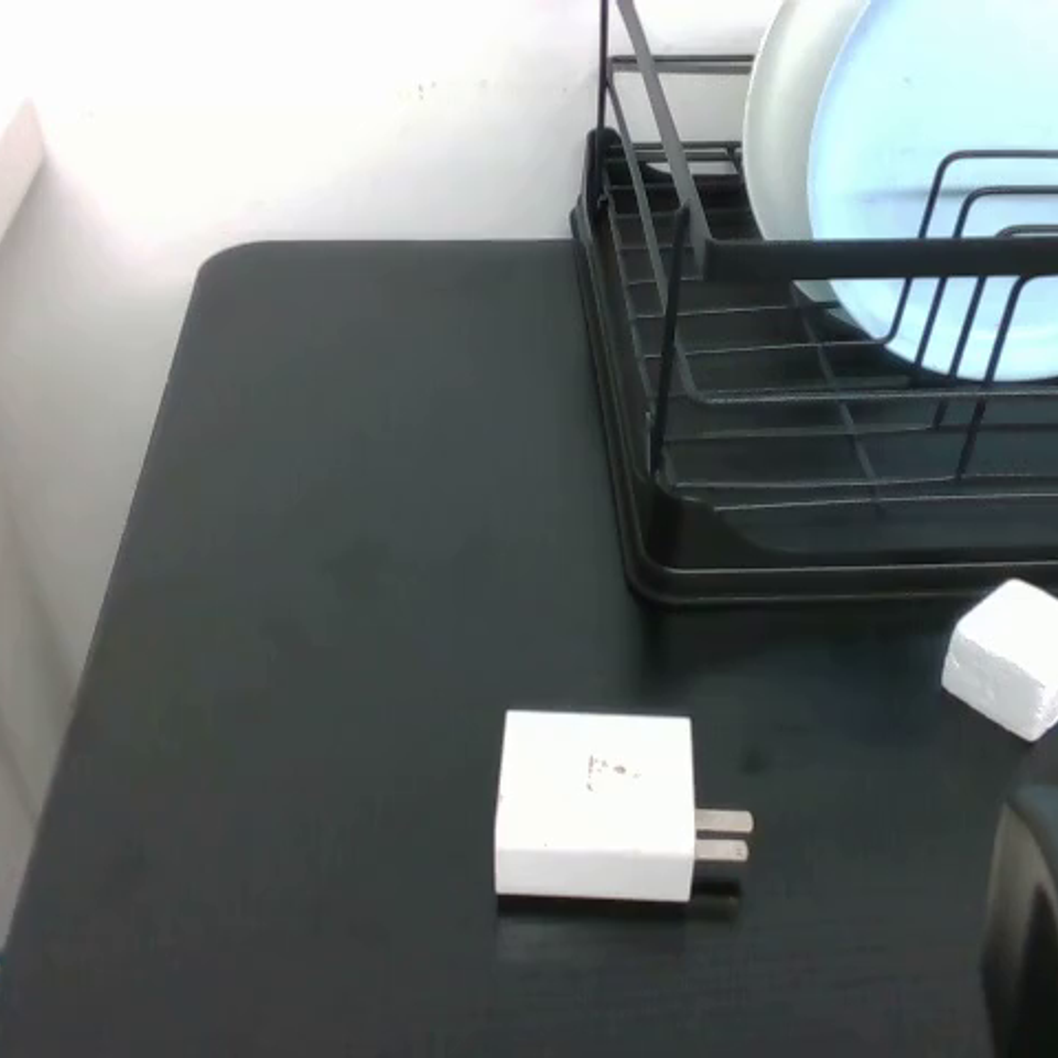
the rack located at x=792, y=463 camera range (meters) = 0.49
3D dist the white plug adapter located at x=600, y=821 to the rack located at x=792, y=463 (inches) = 8
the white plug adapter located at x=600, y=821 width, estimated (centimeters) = 7
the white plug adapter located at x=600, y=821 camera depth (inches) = 14
